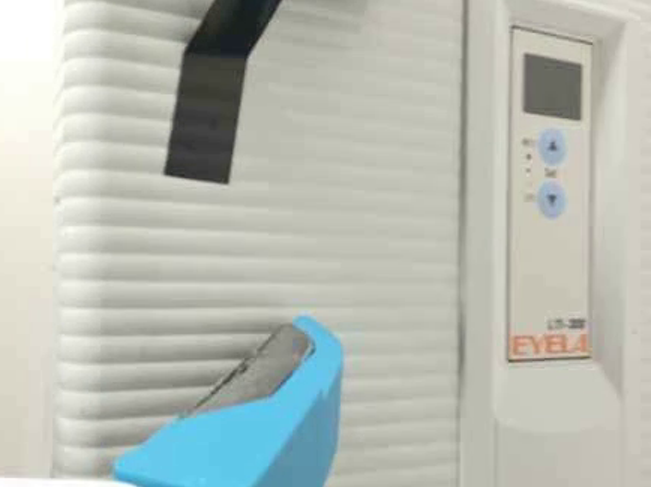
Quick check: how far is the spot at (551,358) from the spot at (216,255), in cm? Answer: 12.9 cm
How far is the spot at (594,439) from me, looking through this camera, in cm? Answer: 24.8 cm
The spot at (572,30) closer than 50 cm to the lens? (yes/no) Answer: Yes
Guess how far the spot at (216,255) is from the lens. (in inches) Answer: 7.8 in
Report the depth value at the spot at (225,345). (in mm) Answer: 198 mm
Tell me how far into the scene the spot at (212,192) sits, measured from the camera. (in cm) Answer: 19.7 cm
